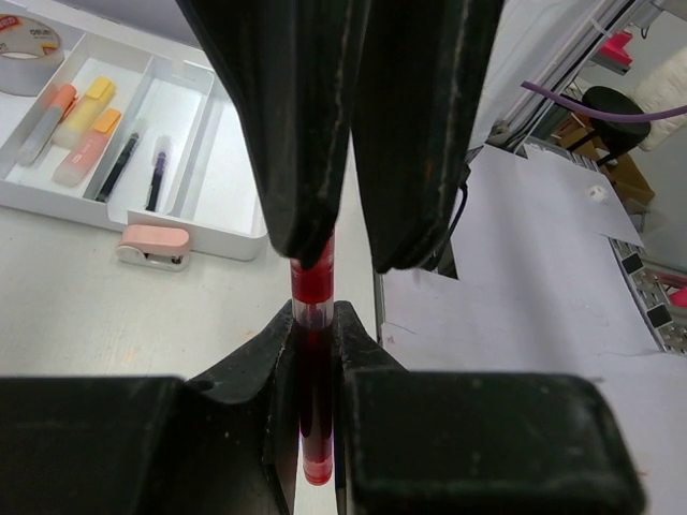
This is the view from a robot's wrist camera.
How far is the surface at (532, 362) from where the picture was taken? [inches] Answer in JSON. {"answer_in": 21.2}
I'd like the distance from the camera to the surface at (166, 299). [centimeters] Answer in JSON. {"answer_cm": 40.1}
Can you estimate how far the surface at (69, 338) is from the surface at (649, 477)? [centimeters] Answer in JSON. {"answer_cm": 65.1}
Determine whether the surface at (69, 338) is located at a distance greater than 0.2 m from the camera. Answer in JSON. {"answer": true}
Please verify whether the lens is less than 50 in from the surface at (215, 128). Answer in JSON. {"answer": true}
